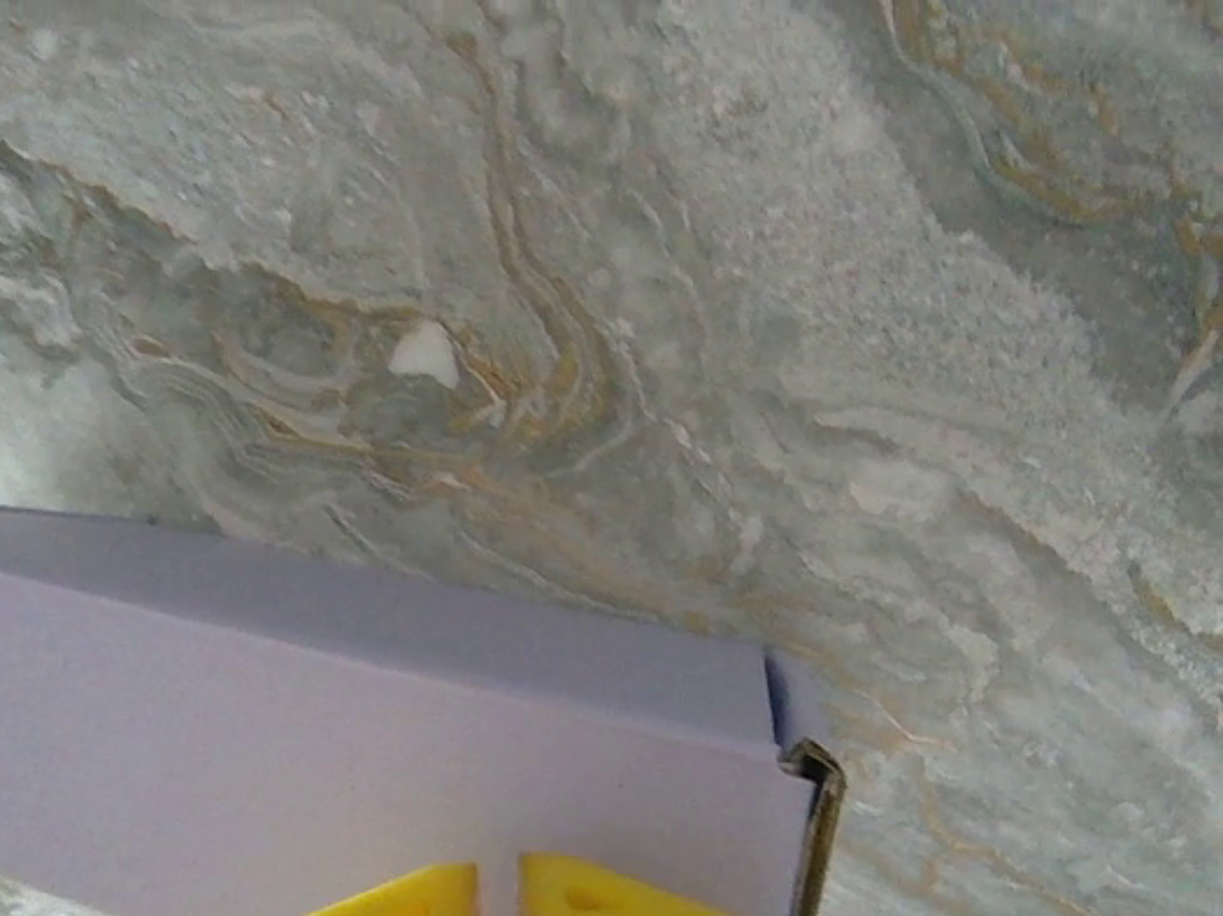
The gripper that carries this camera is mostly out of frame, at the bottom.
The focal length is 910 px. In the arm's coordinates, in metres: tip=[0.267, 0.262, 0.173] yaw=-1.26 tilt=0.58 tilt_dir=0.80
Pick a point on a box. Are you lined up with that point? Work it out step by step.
Box: pixel (203, 738)
Where the gripper would land: (541, 858)
Offset right in the picture ≈ -0.047 m
Offset up in the picture ≈ 0.013 m
Picture right, in the arm's axes = (cos(yaw), sin(yaw)) = (cos(-1.26), sin(-1.26)) = (0.306, -0.952)
Picture up, in the arm's axes = (-sin(yaw), cos(yaw)) = (0.952, 0.306)
Move = offset right * picture right + offset up * picture up = -0.047 * (0.306, -0.952) + 0.013 * (0.952, 0.306) = (-0.002, 0.049) m
New position = tip + move = (0.267, 0.262) + (-0.002, 0.049) = (0.265, 0.311) m
Length of the move = sqrt((-0.002)^2 + 0.049^2) = 0.049 m
Lined up (within 0.02 m)? 0.049 >= 0.02, so no
